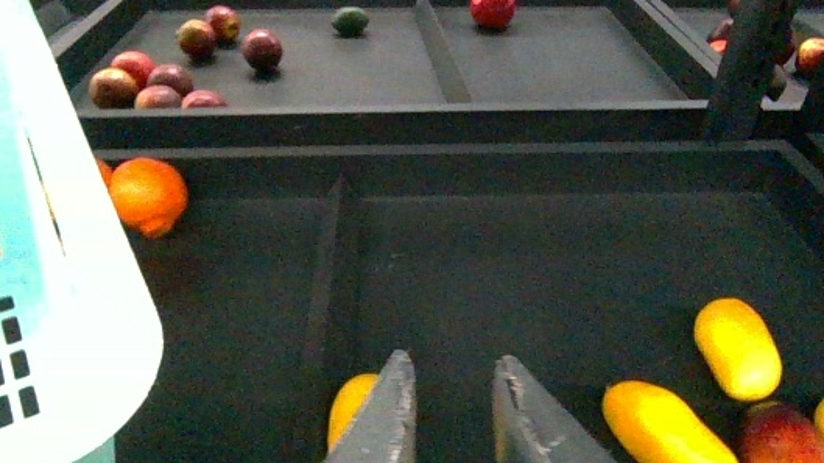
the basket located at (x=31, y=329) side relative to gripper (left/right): left
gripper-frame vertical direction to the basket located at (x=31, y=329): down
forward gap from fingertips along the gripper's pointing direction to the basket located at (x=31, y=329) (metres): 0.242
